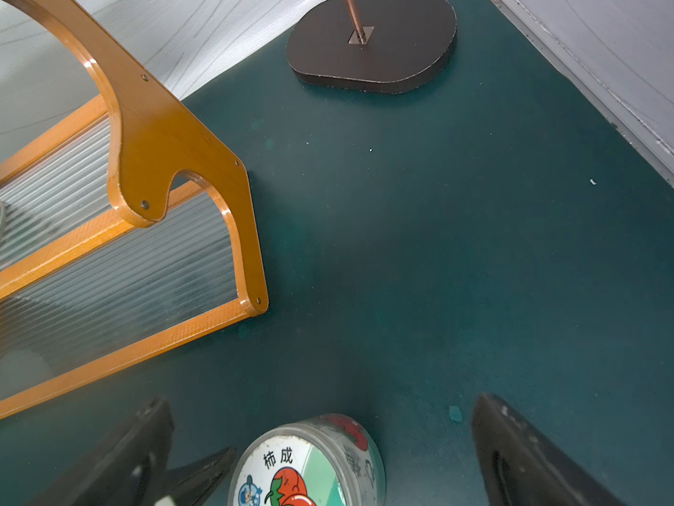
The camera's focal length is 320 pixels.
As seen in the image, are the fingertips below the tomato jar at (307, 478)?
No.
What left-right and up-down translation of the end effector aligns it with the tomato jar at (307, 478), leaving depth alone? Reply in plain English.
The offset is 0.7 cm left and 11.9 cm down.
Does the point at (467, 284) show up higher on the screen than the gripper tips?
Yes.
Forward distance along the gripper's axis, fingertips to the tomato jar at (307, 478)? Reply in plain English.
4.8 cm along the approach axis.
